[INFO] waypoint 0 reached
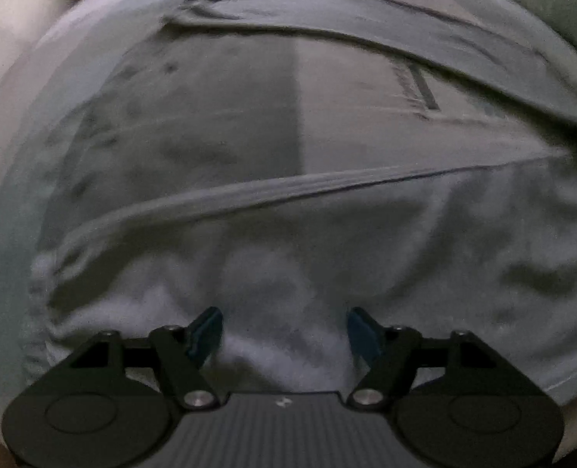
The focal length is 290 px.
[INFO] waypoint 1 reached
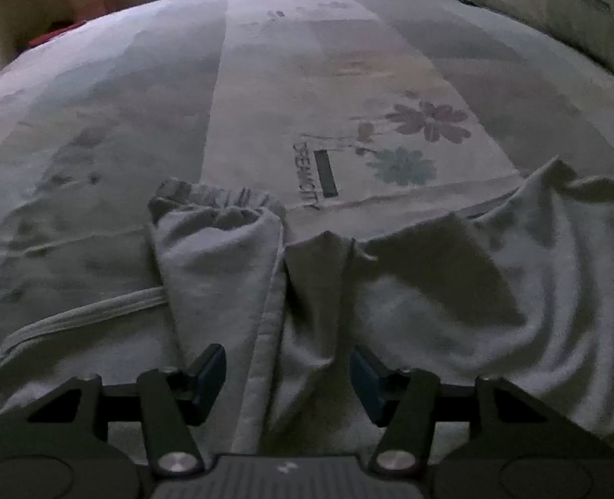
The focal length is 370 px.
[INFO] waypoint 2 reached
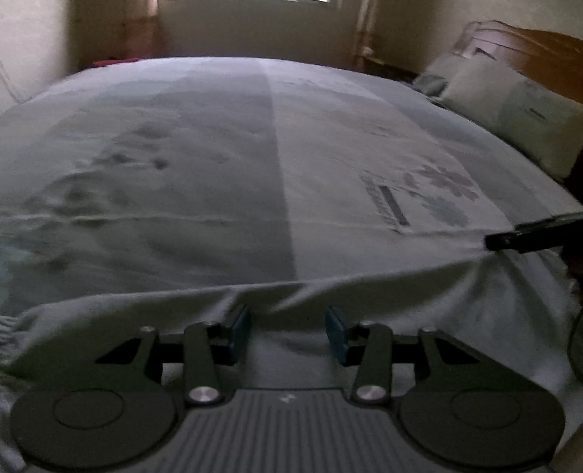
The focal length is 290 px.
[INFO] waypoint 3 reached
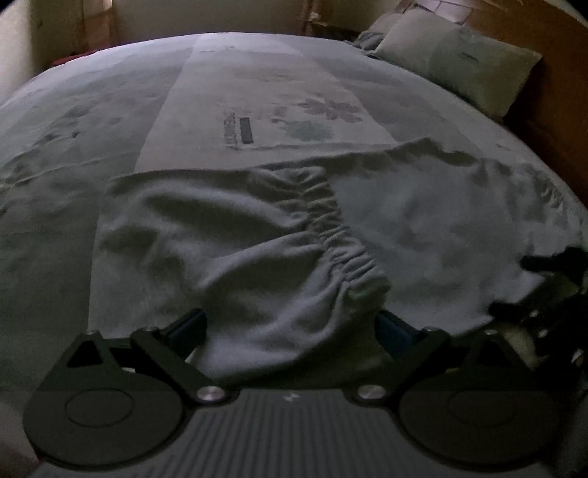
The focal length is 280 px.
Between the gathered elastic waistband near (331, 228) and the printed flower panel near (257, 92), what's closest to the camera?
The gathered elastic waistband.
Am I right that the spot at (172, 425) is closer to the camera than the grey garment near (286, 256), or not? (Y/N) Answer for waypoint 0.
Y
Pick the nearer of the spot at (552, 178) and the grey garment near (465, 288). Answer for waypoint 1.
Closer: the grey garment near (465, 288)
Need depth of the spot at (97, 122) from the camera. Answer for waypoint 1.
465mm.
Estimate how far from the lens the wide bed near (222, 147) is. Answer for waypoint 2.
It's roughly 335mm from the lens.
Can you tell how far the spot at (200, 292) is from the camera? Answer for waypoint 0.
I'd say 156mm.
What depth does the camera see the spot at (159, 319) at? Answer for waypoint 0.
About 149mm.
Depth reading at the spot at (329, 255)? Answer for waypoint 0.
Roughly 161mm from the viewpoint.
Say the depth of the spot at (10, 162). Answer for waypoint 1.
That's 433mm.
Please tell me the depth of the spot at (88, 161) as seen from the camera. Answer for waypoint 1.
Roughly 401mm.
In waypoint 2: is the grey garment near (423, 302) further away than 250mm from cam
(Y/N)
N
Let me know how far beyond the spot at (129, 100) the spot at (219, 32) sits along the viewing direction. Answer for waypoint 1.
The gap is 177mm.
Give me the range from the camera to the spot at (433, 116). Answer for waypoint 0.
Its depth is about 209mm.
